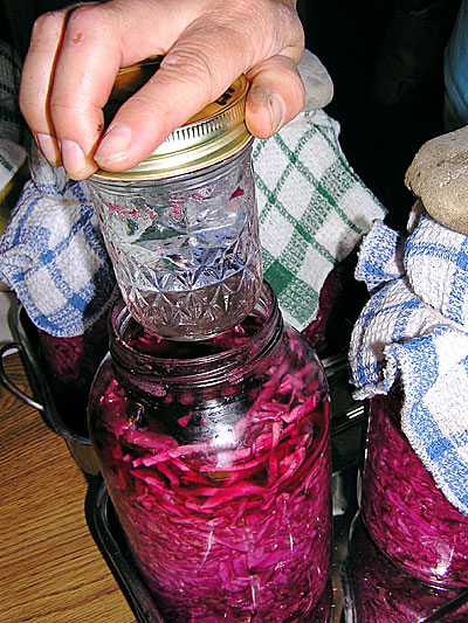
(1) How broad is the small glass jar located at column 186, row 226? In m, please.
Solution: About 0.075 metres
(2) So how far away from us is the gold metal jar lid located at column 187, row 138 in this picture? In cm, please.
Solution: About 42.8 centimetres
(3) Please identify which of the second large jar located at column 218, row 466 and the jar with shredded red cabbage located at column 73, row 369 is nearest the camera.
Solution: The second large jar
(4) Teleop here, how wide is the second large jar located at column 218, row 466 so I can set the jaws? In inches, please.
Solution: About 4.4 inches
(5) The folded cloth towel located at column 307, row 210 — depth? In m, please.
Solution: About 0.686 metres
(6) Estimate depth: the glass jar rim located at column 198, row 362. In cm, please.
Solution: About 49.4 centimetres
